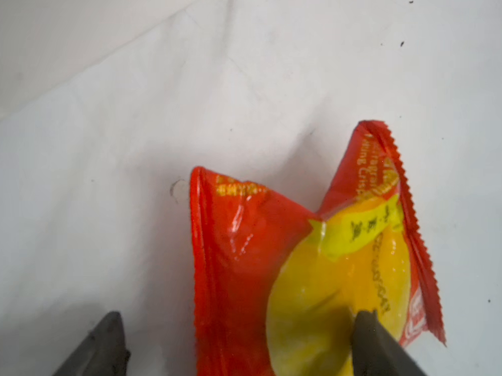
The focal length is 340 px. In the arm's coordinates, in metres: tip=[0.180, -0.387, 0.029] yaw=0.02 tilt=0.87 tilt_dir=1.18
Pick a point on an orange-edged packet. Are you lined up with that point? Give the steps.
Orange-edged packet: at (292, 268)
Going straight down, the gripper lands at: (240, 332)
Error right in the image: about 0.009 m
Error up in the image: about 0.016 m
Image right, in the arm's axes = (cos(yaw), sin(yaw)) = (cos(0.02), sin(0.02)) = (1.000, 0.020)
Image up, in the arm's axes = (-sin(yaw), cos(yaw)) = (-0.020, 1.000)
Move = error right * image right + error up * image up = 0.009 * (1.000, 0.020) + 0.016 * (-0.020, 1.000) = (0.009, 0.016) m
New position = tip + move = (0.180, -0.387) + (0.009, 0.016) = (0.189, -0.371) m
Distance to move = sqrt(0.009^2 + 0.016^2) = 0.018 m
Lined up (within 0.02 m)? 0.018 < 0.02, so yes
